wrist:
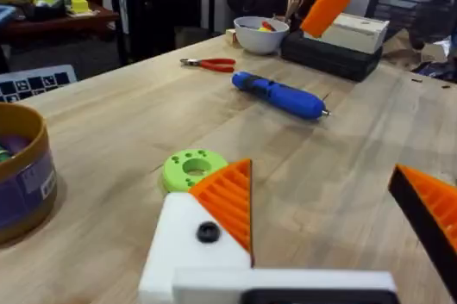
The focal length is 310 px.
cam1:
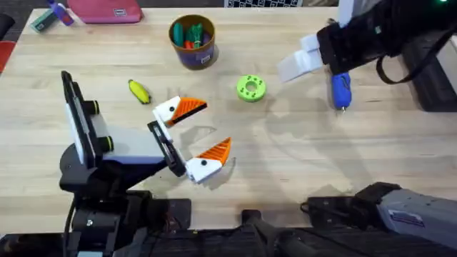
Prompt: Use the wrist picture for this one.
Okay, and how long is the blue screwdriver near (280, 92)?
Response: ~213 millimetres.

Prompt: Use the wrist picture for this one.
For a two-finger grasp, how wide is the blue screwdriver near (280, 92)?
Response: ~45 millimetres.

